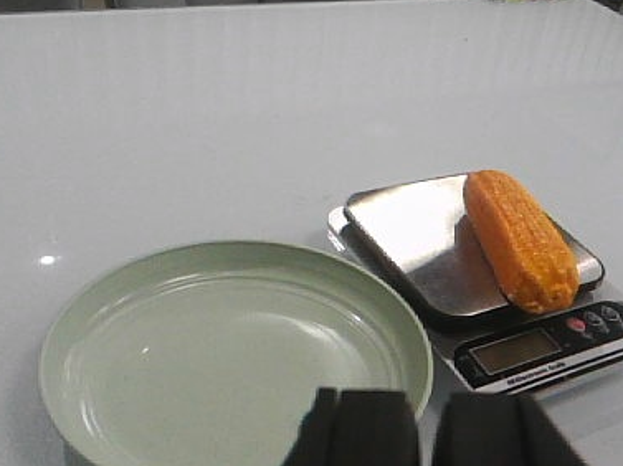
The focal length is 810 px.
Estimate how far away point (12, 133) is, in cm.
62.7
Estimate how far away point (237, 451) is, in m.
0.399
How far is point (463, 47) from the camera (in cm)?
92.3
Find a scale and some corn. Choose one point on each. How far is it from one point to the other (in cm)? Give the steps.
Scale: at (407, 230), depth ≈ 52.9 cm
Corn: at (529, 255), depth ≈ 46.4 cm
Difference in the image plane ≈ 7.4 cm
Depth difference = 52.9 − 46.4 = 6.5 cm
Distance = √(difference in the image plane² + depth difference²) = √(7.4² + 6.5²) = 9.8 cm
